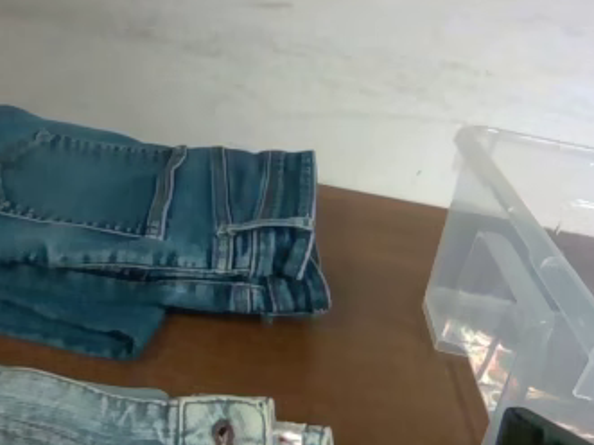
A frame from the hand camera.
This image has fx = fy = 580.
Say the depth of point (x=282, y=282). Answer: 38.0cm
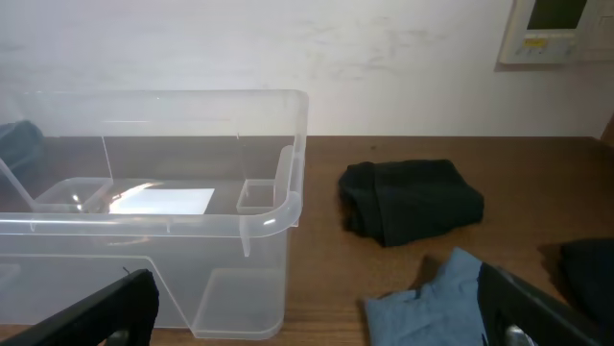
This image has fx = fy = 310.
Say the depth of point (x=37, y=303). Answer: 24.9cm
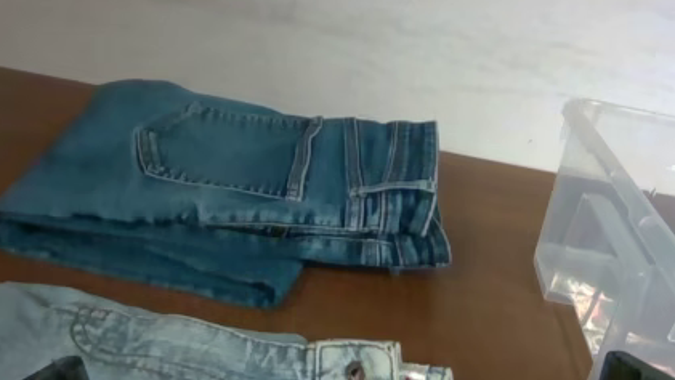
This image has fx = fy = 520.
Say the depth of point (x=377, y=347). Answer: 27.3cm
